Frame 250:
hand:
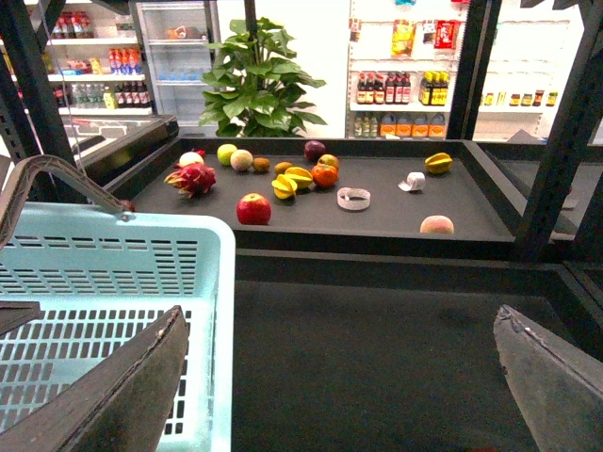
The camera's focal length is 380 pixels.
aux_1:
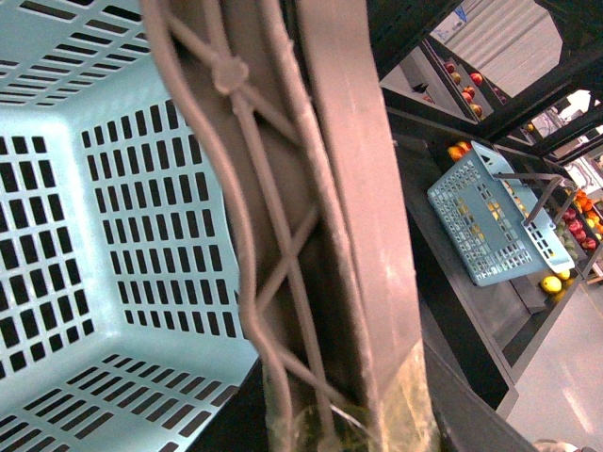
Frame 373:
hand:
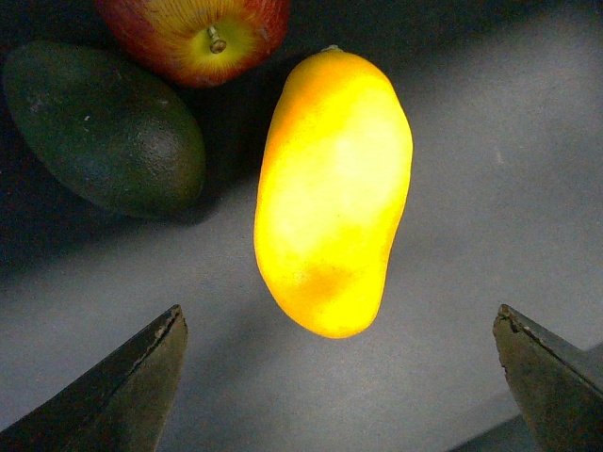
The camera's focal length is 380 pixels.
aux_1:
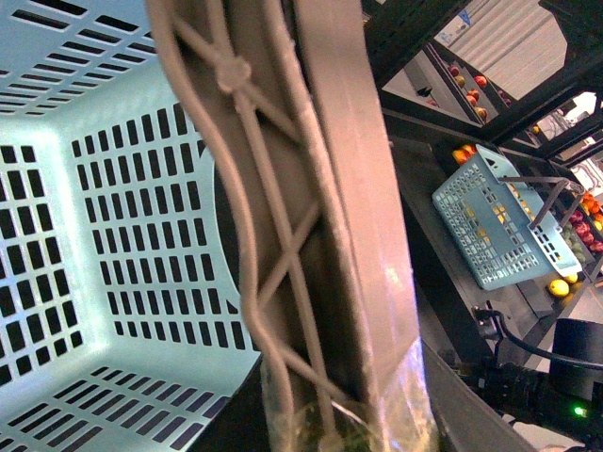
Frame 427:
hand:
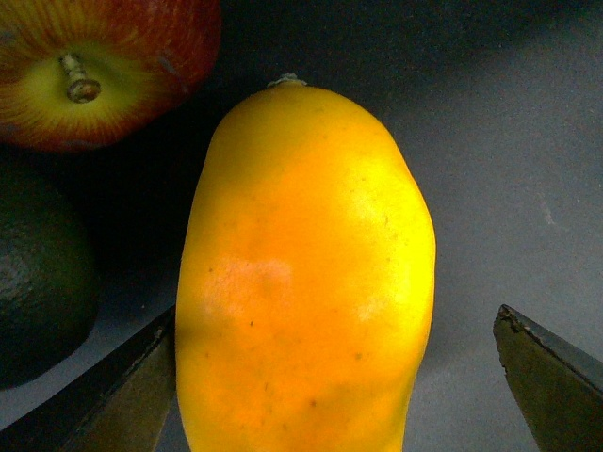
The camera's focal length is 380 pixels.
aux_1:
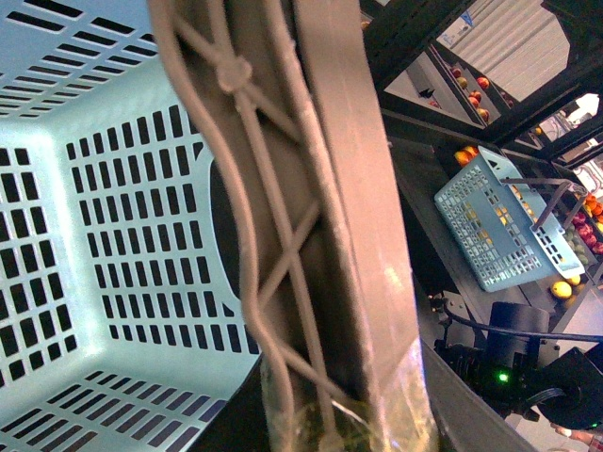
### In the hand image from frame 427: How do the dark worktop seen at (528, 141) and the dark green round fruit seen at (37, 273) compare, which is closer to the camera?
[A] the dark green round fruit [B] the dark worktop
[A]

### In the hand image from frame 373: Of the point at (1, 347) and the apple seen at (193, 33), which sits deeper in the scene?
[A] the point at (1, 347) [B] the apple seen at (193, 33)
[A]

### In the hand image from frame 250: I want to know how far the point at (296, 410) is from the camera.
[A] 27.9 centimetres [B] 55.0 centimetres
[B]

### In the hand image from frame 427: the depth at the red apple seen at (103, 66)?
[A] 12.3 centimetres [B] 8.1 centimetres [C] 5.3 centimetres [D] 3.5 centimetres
[B]

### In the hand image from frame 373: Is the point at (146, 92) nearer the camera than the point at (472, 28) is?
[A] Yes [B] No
[A]

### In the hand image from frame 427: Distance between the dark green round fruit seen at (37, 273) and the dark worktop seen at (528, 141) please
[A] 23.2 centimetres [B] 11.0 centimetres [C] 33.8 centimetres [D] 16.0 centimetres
[D]

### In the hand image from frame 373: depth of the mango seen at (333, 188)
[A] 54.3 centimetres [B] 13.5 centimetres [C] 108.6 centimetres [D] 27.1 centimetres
[B]

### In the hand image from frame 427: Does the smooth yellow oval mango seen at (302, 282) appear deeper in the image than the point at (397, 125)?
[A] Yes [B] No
[B]

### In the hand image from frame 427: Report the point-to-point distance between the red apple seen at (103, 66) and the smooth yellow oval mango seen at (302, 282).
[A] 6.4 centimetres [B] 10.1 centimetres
[A]

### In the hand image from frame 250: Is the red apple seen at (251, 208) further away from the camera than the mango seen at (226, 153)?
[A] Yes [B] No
[B]

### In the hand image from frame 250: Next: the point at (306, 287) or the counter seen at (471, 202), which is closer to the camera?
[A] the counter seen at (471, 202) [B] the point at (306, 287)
[B]

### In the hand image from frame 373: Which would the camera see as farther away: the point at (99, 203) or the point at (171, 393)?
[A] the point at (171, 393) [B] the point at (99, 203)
[B]

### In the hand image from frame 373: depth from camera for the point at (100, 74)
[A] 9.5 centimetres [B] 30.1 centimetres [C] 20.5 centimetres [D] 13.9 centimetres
[D]

